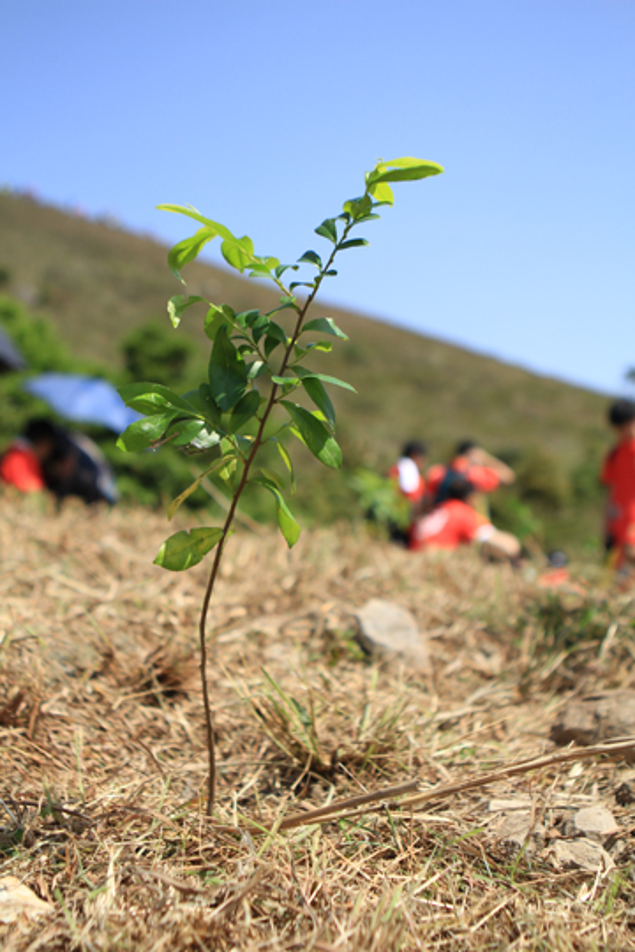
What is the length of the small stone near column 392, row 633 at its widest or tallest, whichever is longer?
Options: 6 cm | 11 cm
11 cm
